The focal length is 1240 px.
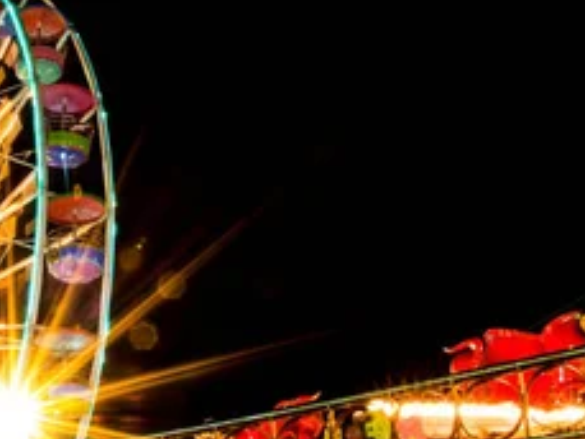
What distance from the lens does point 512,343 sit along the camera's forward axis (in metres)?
9.41

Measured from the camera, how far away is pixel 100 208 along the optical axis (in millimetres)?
13064

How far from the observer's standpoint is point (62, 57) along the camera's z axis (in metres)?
13.5

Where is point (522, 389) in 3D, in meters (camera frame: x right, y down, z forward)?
(0.65, 0.48, 3.61)

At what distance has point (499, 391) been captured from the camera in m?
7.75

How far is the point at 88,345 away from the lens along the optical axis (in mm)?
13070

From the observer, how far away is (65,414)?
539 inches

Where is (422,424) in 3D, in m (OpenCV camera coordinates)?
(0.40, 0.64, 3.94)

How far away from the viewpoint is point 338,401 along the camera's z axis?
12.6 feet

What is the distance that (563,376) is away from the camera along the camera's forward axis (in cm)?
732

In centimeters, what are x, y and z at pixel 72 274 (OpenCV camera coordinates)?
(-231, 58, 1286)

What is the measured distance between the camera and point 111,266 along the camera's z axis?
12925 mm
